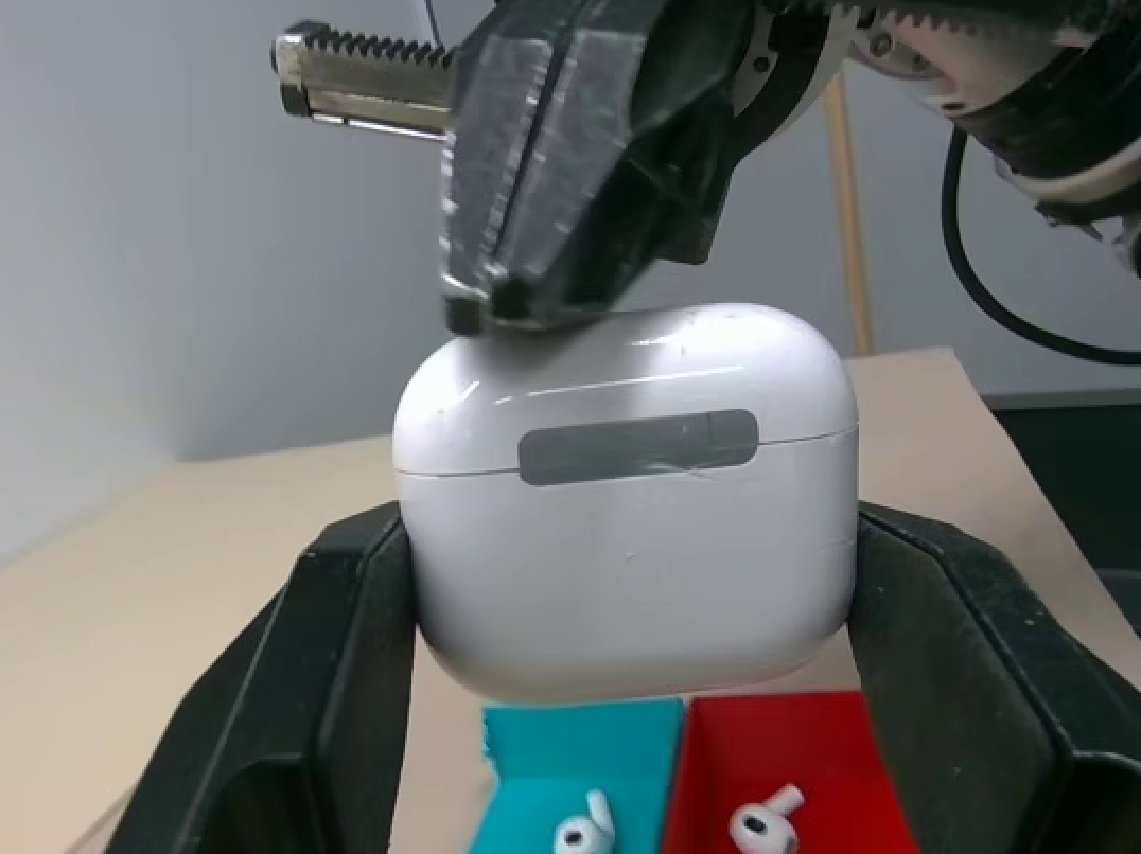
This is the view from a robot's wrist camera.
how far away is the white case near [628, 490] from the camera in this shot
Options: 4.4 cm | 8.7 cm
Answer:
8.7 cm
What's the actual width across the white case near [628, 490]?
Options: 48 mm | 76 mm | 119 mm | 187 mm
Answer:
48 mm
